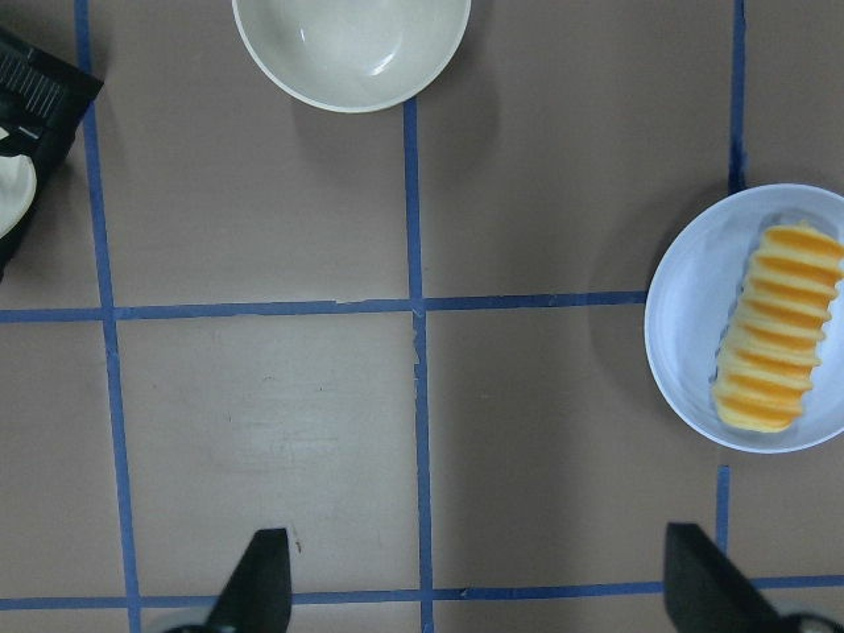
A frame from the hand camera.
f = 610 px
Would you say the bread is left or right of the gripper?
right
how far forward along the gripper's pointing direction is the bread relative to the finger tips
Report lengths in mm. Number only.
277
